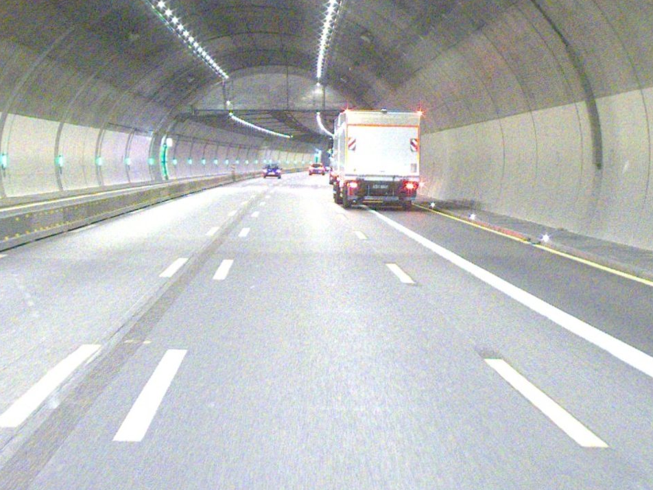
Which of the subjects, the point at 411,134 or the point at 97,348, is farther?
the point at 411,134

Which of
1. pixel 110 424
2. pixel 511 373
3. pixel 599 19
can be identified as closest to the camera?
pixel 110 424

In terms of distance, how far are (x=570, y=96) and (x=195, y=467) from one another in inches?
1889

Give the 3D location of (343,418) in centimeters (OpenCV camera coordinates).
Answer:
(11, 106, 1448)

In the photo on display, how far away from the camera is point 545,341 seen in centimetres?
2171

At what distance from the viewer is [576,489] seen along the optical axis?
1138cm

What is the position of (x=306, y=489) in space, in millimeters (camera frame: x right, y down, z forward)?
(-93, 1139, 11060)

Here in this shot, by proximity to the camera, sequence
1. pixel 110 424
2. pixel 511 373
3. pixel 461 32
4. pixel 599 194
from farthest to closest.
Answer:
pixel 461 32 > pixel 599 194 > pixel 511 373 > pixel 110 424

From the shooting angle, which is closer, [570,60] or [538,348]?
[538,348]

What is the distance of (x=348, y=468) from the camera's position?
476 inches

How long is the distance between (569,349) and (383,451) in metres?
7.91

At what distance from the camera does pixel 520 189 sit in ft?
243

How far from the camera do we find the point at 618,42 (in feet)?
156

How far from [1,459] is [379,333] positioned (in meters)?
9.93

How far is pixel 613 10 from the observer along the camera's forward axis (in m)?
45.3

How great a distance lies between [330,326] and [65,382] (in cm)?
667

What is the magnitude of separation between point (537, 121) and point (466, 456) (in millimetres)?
56551

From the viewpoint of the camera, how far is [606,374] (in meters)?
18.2

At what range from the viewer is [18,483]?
36.7 ft

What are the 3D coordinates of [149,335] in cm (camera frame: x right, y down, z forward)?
(-155, 79, 2061)

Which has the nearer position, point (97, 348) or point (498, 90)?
point (97, 348)

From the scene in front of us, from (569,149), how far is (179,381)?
1822 inches

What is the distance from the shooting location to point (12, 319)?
882 inches
